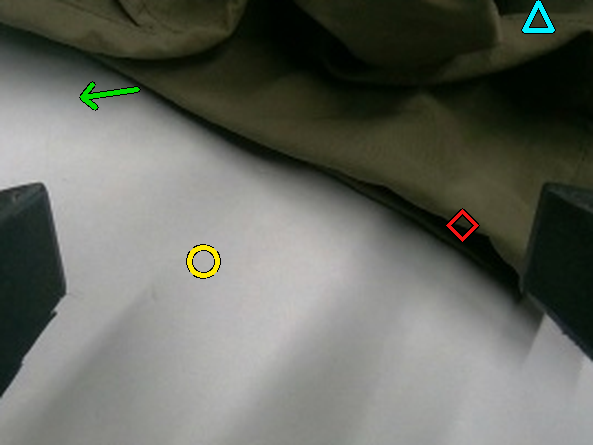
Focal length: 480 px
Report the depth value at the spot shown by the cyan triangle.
16.7cm
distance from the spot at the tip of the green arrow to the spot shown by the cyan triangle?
15.2cm
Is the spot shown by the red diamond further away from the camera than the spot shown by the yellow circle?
Yes
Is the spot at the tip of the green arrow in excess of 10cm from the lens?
Yes
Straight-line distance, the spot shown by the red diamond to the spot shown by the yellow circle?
8.5cm
